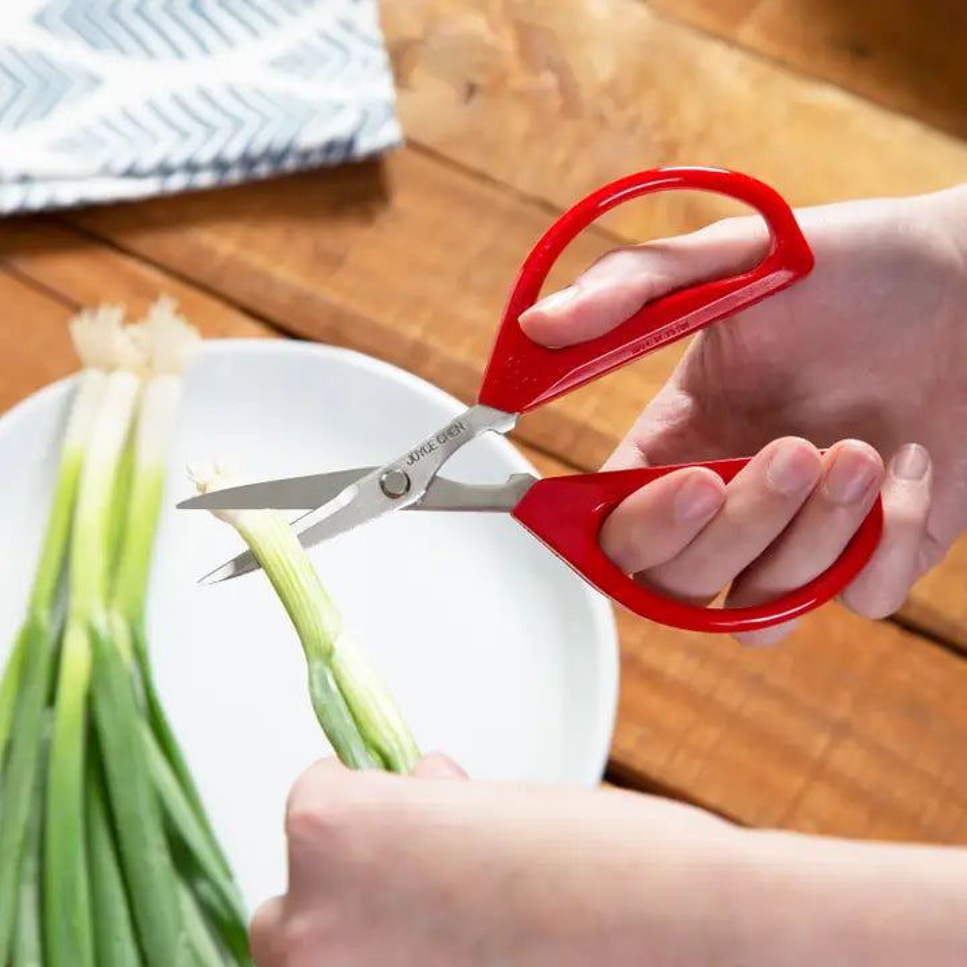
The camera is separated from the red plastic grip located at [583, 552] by 44.8 cm.
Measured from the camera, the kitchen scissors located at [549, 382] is 45.0 cm away.
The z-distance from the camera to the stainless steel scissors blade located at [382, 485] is 45.0 cm.
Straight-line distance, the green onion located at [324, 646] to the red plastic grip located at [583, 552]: 6.8 cm.
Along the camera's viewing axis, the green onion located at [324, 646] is 46.8 cm out.
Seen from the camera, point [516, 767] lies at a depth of 50.6 cm.
